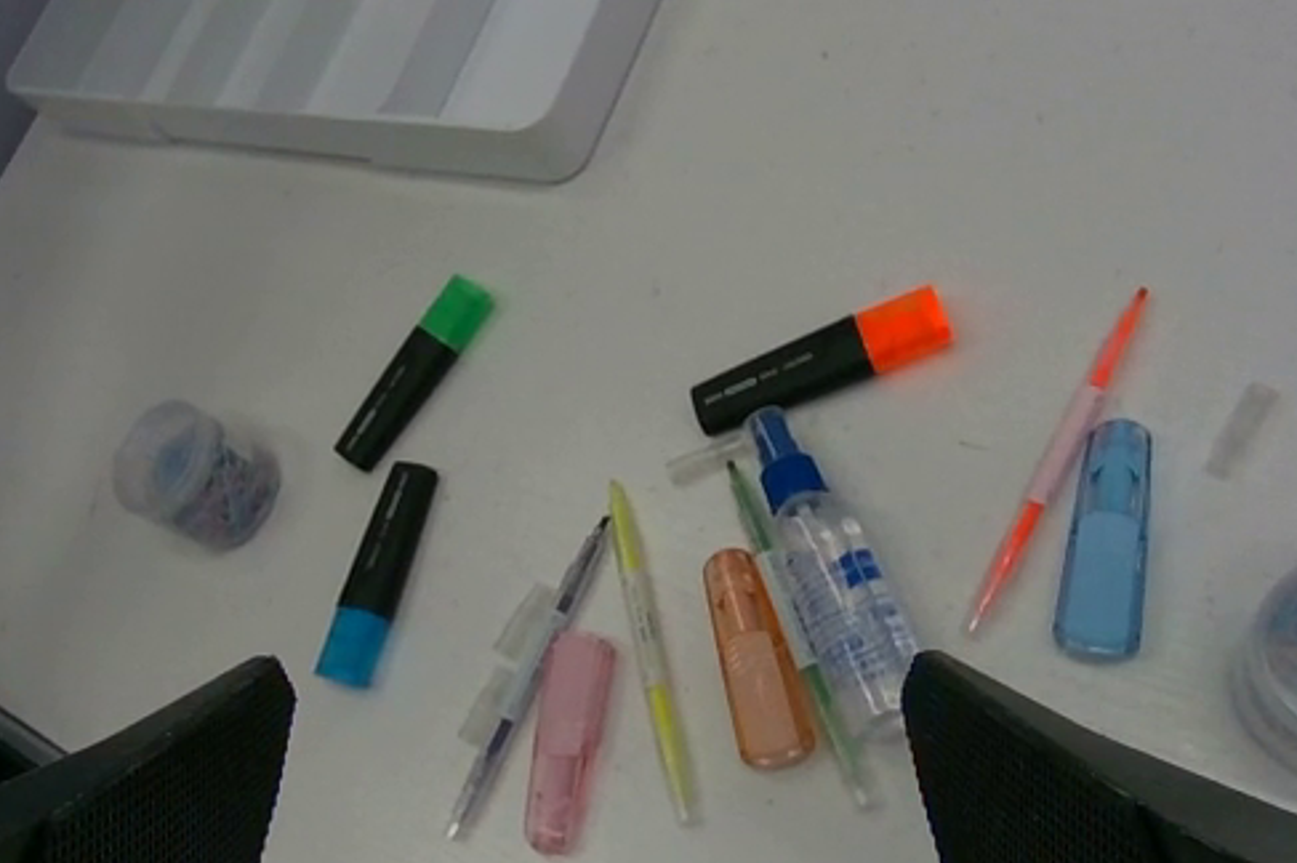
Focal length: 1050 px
Input: Could you tell me whether the orange-capped highlighter at (765, 691) would fit into a gap 4.5 centimeters wide?
Output: Yes.
Input: What's the end-to-end length of the orange-capped highlighter at (765, 691)?
Output: 8.4 centimeters.
Input: For this image, determine the depth of the orange pen at (1079, 416).
Output: 37.6 centimeters.
